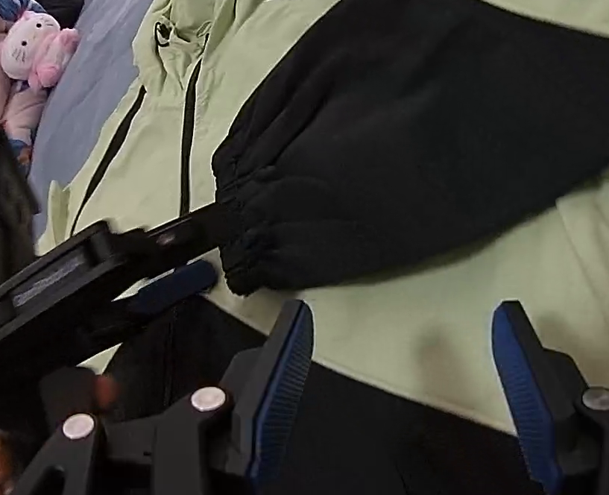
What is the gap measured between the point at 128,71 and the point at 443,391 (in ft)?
1.867

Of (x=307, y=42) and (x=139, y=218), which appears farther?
(x=139, y=218)

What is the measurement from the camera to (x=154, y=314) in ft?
0.847

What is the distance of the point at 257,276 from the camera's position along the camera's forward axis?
232mm

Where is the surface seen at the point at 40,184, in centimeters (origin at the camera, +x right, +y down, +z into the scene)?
(-47.9, -9.2, 71.4)

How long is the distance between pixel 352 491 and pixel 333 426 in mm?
29

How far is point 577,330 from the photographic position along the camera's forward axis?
0.415 ft

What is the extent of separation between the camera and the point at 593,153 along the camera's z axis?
131 mm

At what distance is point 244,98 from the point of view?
0.316m

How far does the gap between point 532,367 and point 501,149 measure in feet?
0.331

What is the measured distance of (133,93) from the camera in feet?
1.559

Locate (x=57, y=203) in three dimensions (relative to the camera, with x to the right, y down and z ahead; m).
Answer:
(-0.320, -0.044, 0.523)

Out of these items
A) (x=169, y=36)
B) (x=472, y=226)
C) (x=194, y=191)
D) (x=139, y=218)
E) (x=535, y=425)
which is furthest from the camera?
(x=169, y=36)

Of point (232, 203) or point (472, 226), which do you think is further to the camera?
point (232, 203)

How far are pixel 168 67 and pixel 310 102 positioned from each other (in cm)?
24.7

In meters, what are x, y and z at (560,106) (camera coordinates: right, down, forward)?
(0.092, -0.051, 0.141)

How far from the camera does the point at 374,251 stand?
0.615ft

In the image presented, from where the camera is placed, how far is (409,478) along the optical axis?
15.0cm

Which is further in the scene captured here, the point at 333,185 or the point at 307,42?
the point at 307,42

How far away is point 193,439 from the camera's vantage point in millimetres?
74

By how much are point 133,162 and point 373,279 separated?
0.314 meters

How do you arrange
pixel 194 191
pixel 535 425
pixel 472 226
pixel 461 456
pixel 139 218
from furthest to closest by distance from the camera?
1. pixel 139 218
2. pixel 194 191
3. pixel 472 226
4. pixel 461 456
5. pixel 535 425

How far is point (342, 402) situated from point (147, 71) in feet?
1.315
